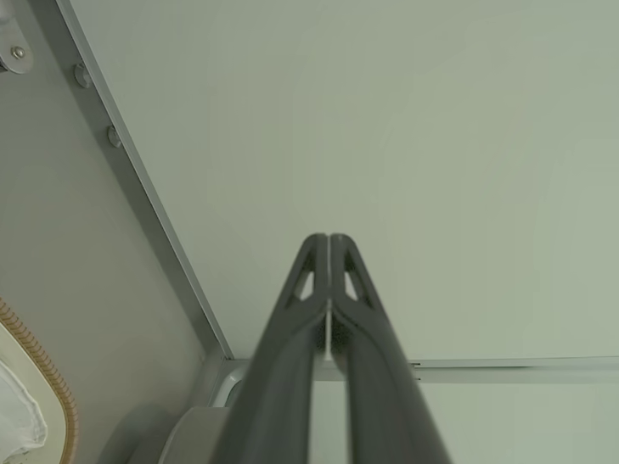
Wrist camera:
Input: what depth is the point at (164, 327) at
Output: In camera coordinates, the point at (164, 327) has a depth of 82.4 centimeters.
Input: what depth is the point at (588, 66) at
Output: In camera coordinates, the point at (588, 66) has a depth of 47.9 centimeters.
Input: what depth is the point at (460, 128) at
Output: In camera coordinates, the point at (460, 128) has a depth of 56.0 centimeters.
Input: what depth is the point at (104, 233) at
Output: In camera coordinates, the point at (104, 233) has a depth of 68.7 centimeters.
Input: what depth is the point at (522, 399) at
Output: In camera coordinates, the point at (522, 399) has a depth of 86.2 centimeters.
